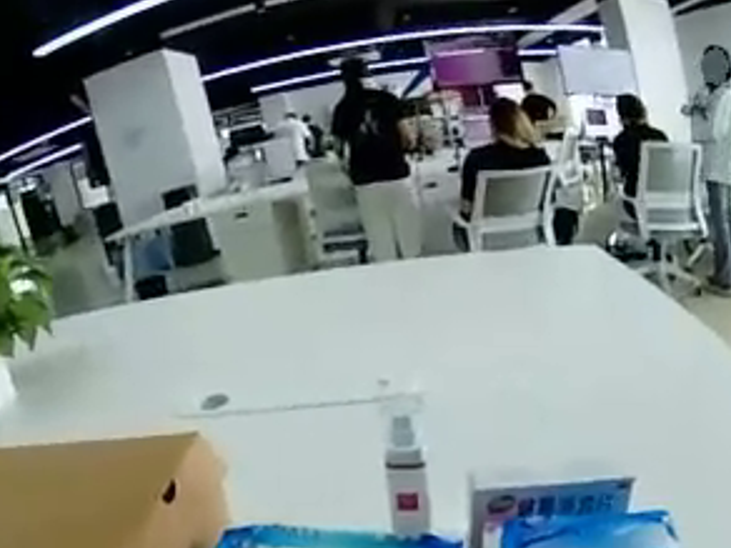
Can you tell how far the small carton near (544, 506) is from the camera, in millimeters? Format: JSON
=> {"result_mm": 313}
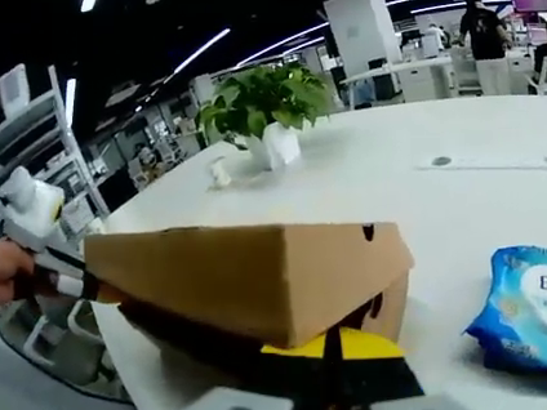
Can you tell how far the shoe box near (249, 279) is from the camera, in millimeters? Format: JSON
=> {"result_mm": 95}
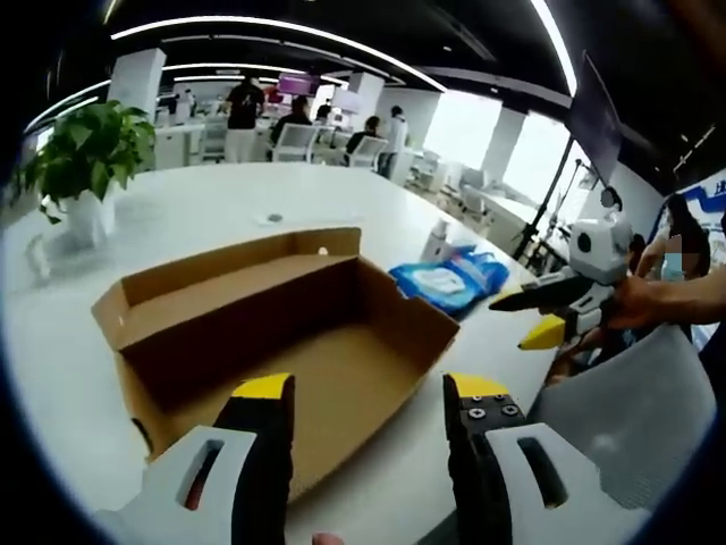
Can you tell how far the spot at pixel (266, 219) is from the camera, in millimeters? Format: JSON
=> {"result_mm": 500}
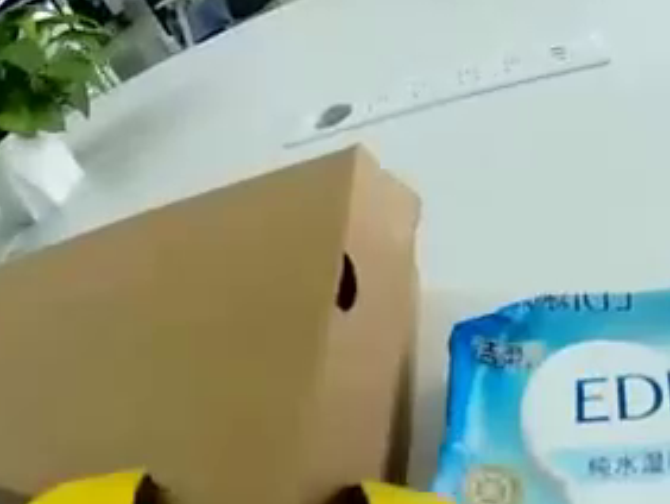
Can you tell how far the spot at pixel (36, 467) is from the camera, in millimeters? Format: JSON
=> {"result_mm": 130}
